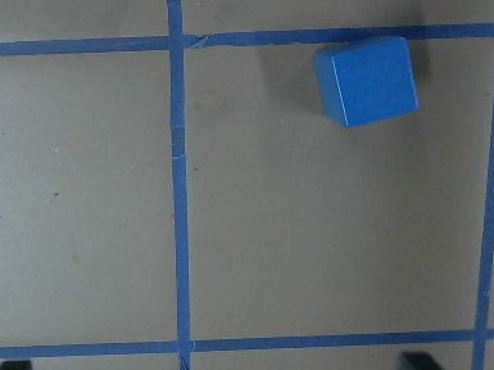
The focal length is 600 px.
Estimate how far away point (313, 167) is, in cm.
44.8
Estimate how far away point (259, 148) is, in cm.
44.5
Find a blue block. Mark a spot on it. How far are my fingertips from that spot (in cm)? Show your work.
Where the fingertips would meet: at (210, 369), depth ≈ 16.0 cm
Blue block: at (365, 76), depth ≈ 38.5 cm
Ahead = object depth − fingertip depth = 38.5 − 16.0 = 22.5 cm
Right of the fingertips ≈ 11.6 cm
Down from the fingertips ≈ -10.8 cm
Distance = √(ahead² + right² + down²) = √(22.5² + 11.6² + (-10.8)²) = 27.5 cm
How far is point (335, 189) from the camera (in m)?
0.45
